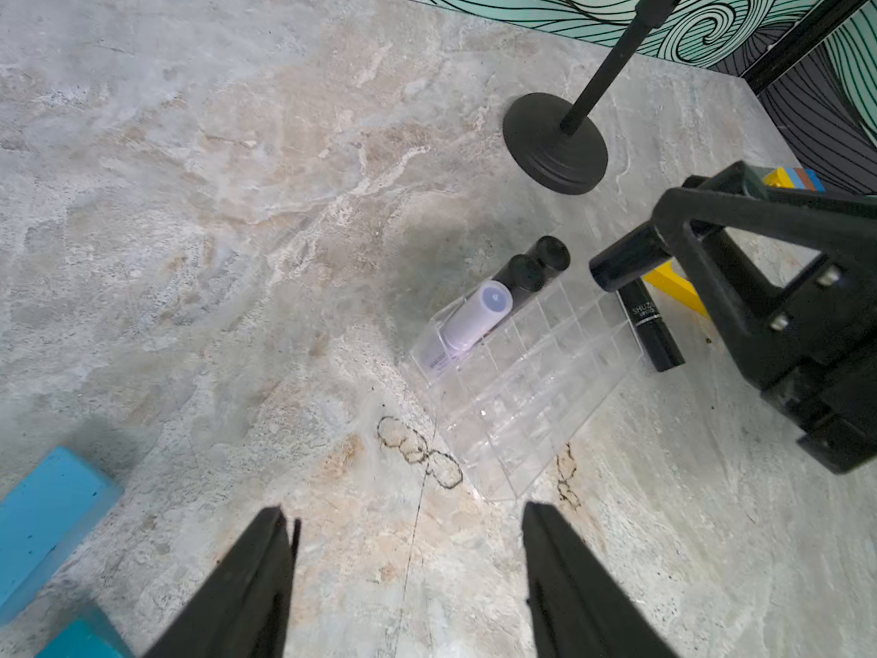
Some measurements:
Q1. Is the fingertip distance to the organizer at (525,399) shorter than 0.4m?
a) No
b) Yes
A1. b

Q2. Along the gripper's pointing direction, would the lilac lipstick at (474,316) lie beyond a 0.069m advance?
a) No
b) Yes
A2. b

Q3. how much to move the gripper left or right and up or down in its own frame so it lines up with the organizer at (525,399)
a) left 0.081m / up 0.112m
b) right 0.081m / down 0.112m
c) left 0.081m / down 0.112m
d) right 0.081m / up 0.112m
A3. b

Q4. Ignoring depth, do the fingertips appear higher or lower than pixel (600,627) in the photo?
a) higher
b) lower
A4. a

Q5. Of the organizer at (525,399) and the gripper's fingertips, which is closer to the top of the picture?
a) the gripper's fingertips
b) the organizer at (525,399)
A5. b

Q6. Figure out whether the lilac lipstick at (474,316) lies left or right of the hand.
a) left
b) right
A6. b

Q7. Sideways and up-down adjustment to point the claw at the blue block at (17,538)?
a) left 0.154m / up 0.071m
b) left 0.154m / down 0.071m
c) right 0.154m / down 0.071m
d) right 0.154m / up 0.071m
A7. b

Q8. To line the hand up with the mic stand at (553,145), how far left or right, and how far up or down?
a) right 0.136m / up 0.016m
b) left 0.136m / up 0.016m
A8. a

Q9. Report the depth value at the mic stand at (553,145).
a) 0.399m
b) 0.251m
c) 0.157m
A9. a

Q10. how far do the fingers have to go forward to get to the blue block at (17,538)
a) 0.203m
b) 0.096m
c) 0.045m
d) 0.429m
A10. c

